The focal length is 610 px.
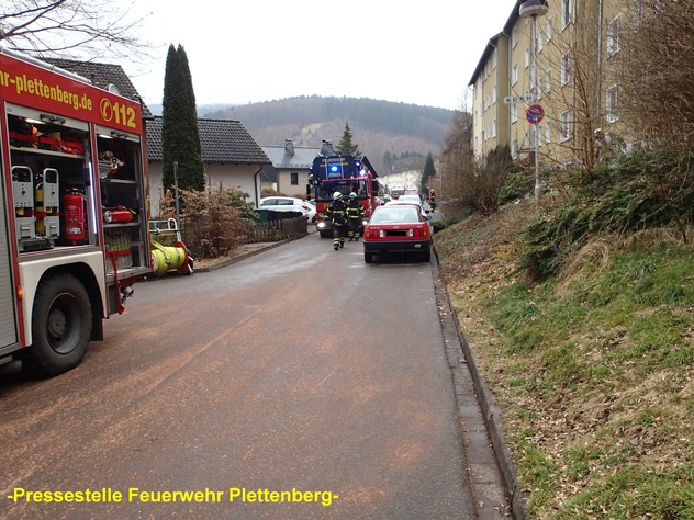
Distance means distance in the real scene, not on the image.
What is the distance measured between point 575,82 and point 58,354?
24.2 feet

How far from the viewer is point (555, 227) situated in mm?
8097

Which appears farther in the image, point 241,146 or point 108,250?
point 241,146

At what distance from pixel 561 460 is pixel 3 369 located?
5035 millimetres

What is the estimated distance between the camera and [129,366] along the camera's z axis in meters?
6.63

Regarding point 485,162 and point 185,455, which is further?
point 485,162

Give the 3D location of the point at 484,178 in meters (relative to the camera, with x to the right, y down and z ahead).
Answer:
(4.34, -2.58, 19.05)

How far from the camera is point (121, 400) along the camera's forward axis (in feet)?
18.0

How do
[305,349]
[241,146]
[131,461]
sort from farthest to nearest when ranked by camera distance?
[241,146] > [305,349] > [131,461]

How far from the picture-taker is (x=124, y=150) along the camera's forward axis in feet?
26.9

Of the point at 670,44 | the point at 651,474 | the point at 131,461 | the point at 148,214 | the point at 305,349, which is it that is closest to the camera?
the point at 651,474

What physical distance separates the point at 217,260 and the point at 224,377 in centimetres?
1124

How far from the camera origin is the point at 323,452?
14.1ft

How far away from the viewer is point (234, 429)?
187 inches

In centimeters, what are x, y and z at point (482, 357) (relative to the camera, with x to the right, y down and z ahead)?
(138, 99, 616)

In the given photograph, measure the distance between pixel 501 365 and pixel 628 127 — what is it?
12.0ft

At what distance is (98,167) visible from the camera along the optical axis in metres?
7.18

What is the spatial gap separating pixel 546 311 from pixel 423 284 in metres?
5.82

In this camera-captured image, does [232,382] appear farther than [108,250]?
No

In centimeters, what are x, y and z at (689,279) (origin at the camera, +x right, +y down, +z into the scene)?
(291, 16, 511)

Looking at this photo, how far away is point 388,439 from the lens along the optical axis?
4529 millimetres

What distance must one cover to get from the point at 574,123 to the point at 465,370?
4469 mm

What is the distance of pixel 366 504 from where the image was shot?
3.59 metres
